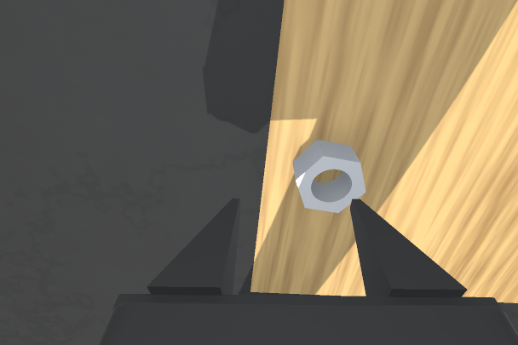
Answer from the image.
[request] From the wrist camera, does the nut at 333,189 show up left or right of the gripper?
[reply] Right, that's it.
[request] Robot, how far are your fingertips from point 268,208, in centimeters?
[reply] Roughly 6.0 cm.
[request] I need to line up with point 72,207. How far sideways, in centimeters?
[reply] Probably 15.2 cm to the left.
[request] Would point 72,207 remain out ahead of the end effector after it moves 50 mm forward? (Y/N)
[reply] N.
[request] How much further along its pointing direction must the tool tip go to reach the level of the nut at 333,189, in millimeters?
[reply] 32 mm along the approach axis.
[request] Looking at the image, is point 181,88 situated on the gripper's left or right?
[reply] My answer: left.
